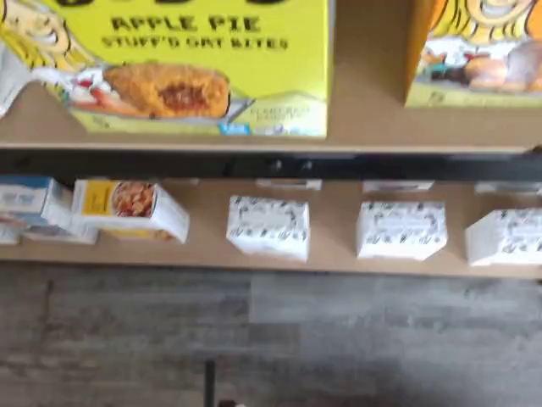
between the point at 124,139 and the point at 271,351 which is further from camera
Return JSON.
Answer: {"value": "point at 271,351"}
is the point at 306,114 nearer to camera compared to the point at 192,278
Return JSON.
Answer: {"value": true}
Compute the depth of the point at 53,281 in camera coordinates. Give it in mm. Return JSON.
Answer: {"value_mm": 1057}
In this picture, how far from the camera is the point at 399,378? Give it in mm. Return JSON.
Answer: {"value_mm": 946}
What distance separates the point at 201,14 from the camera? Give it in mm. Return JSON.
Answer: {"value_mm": 214}
